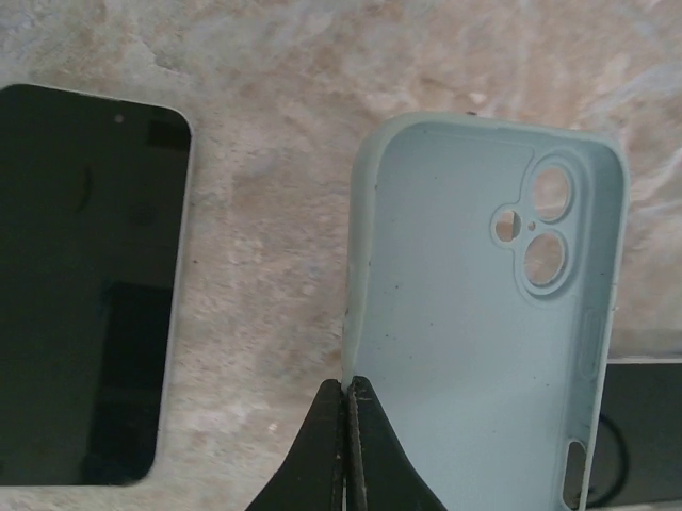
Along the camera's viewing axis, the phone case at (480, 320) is 11.8 centimetres out.
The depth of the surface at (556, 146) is 11.8 centimetres.
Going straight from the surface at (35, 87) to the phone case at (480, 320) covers 17.3 centimetres.
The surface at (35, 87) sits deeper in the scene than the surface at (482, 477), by 2.6 centimetres.
